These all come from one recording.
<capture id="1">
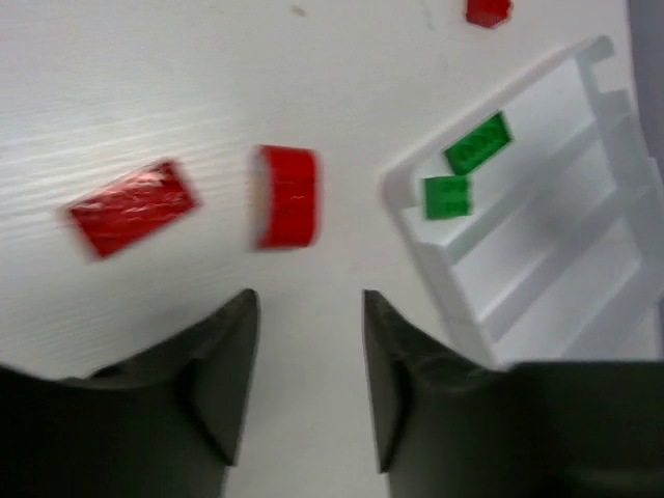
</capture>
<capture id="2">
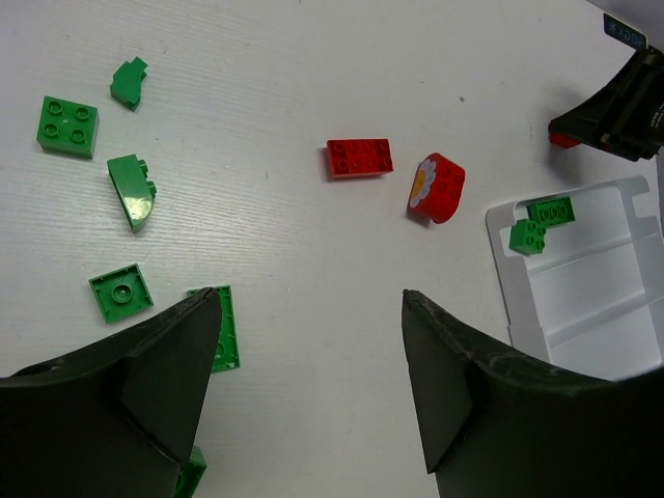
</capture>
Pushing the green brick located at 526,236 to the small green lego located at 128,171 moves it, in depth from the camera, closer
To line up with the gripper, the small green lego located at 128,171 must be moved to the right in this image.
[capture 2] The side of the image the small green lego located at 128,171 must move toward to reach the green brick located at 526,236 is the right.
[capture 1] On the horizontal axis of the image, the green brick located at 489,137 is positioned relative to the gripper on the right.
